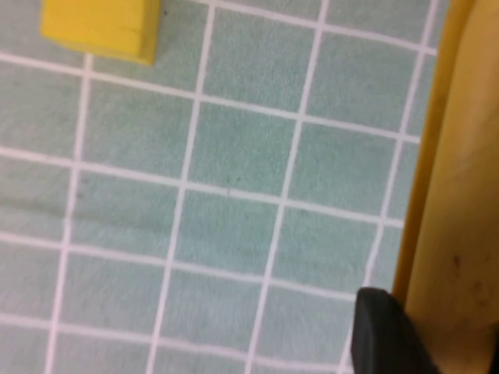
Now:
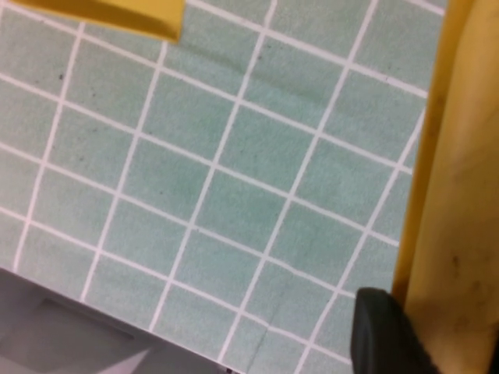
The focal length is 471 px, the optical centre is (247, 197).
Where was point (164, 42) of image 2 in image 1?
out of view
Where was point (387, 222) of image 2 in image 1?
[269, 343]
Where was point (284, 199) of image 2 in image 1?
[149, 344]
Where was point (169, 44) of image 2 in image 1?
out of view
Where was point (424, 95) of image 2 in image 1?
[273, 200]
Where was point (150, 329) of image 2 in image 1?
out of view
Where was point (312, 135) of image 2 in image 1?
[162, 267]
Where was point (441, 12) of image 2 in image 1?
[269, 111]
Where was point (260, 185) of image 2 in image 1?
[116, 337]
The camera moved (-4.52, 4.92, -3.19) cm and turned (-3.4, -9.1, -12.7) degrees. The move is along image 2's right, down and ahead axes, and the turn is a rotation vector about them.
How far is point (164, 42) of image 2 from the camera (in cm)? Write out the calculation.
Same point in image 1: out of view, so can't triangulate
Depth ~ 26.2 cm
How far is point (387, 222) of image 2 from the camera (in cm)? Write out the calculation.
Same point in image 1: (269, 343)
Lens distortion: small
Corrected for the turn = (269, 343) rotated by (3.4, 9.1, 12.7) degrees = (314, 324)
Parallax in y = 324 - 222 = 102 px
Pixels from centre = 324 - 197 = 127 px
Depth = (focal length * move down - pixels from centre * move ahead) / parallax = (471 * 4.92 - 127 * (-3.19)) / 102 = (2317.32 - (-405.13)) / 102 = 2722.45 / 102 = 26.7 cm
